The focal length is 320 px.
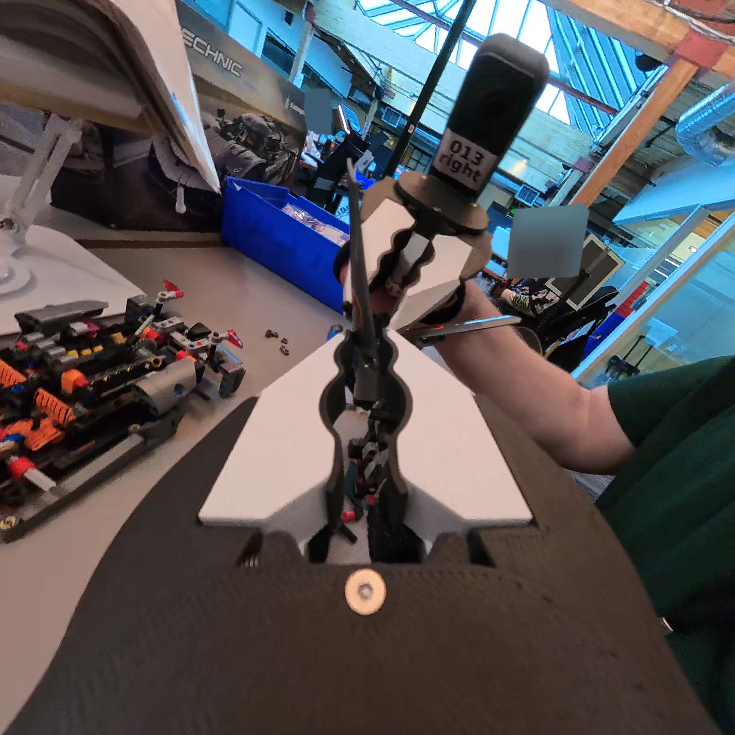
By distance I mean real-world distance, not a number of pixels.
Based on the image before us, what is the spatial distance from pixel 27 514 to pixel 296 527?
184mm

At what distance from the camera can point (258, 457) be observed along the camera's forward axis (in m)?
0.076

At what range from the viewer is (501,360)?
0.350 metres

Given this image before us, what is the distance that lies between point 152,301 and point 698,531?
0.487 m

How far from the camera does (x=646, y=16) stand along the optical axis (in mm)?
2834

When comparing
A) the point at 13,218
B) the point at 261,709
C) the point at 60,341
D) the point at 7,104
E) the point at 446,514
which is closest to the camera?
the point at 261,709

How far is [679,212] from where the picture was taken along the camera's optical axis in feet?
14.199

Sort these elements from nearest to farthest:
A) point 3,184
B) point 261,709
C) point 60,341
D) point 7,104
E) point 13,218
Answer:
point 261,709 < point 60,341 < point 13,218 < point 3,184 < point 7,104

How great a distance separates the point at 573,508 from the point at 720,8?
15.953 feet

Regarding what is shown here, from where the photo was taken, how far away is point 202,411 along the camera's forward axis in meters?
0.273

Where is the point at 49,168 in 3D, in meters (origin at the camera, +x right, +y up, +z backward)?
(-0.274, 0.172, -0.279)

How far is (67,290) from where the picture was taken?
301 mm

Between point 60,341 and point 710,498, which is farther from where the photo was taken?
point 710,498

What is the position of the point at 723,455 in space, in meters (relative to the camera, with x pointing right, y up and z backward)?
(0.293, -0.072, -0.268)

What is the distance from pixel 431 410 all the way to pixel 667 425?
1.231 ft

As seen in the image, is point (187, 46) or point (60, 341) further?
point (187, 46)

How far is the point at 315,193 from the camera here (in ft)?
7.769

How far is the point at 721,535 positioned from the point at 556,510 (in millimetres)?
288

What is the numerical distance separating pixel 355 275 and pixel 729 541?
1.038ft

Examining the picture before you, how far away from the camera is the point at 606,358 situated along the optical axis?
381.0cm

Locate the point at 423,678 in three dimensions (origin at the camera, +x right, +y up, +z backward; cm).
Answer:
(0.7, -3.9, -4.1)

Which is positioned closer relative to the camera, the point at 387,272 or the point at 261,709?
the point at 261,709

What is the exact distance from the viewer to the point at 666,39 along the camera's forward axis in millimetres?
2829
